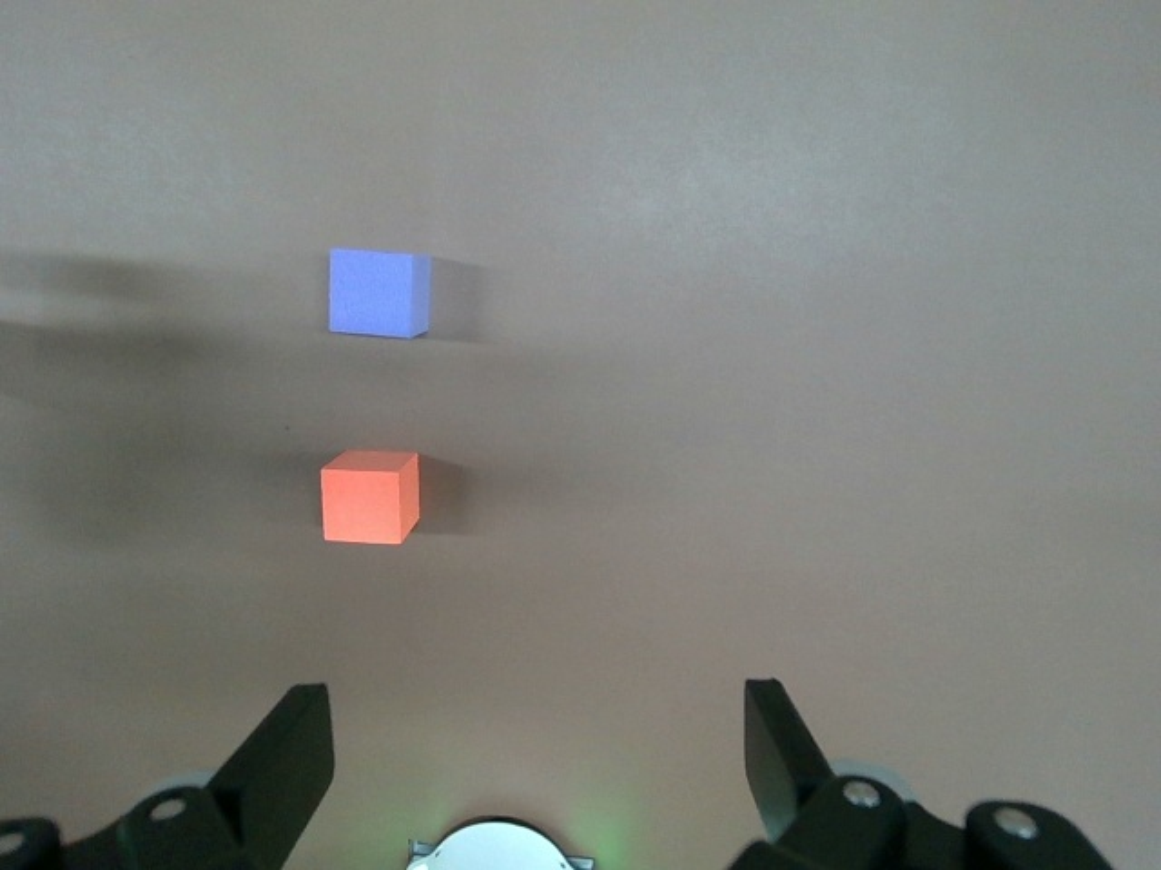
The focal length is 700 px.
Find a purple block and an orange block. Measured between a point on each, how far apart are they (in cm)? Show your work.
Purple block: pixel (376, 292), depth ≈ 50.4 cm
Orange block: pixel (369, 497), depth ≈ 54.3 cm
Offset across the image ≈ 15.2 cm
Depth offset = 54.3 - 50.4 = 3.9 cm
Straight-line distance = √(offset across the image² + depth offset²) = √(15.2² + 3.9²) = 15.7 cm
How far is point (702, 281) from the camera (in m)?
0.555
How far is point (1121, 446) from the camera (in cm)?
57.7
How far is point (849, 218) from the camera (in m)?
0.540
